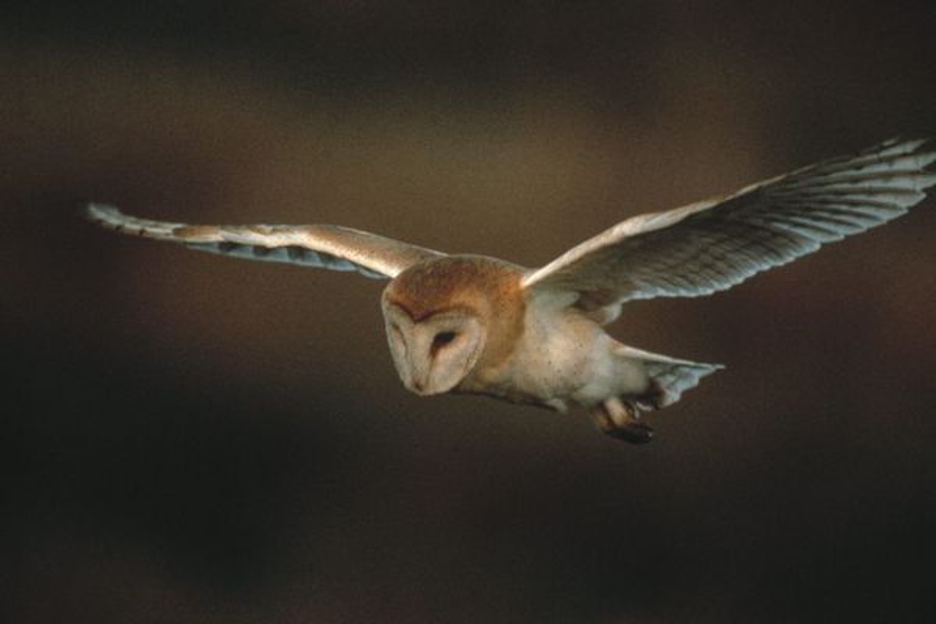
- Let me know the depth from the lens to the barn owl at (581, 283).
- Maybe 196.1 centimeters.
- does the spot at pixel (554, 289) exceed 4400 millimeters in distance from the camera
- no
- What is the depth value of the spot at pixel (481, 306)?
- About 190.5 centimeters from the camera.
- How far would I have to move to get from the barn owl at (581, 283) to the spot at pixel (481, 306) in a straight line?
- 11.4 centimeters
